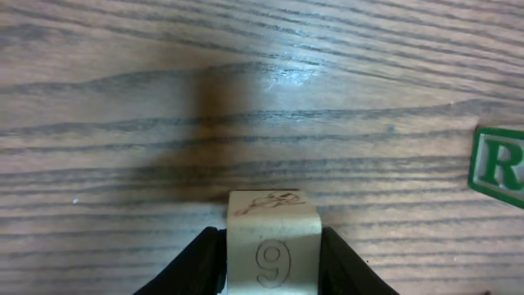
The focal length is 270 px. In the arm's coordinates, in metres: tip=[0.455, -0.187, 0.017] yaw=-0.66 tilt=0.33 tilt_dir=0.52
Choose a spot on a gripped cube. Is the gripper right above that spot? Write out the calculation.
Gripped cube: at (273, 217)
Where the gripper would land: (260, 242)
Offset right in the image ≈ 0.004 m
Offset up in the image ≈ 0.012 m
Image right, in the arm's axes = (cos(yaw), sin(yaw)) = (cos(-0.66), sin(-0.66)) = (0.790, -0.613)
Image up, in the arm's axes = (-sin(yaw), cos(yaw)) = (0.613, 0.790)
Move = offset right × image right + offset up × image up = 0.004 × (0.790, -0.613) + 0.012 × (0.613, 0.790) = (0.011, 0.007) m
Goal = tip + move = (0.455, -0.187) + (0.011, 0.007) = (0.466, -0.180) m
Distance to move = √(0.011² + 0.007²) = 0.013 m
Lined up (within 0.02 m)? 0.013 < 0.02, so yes
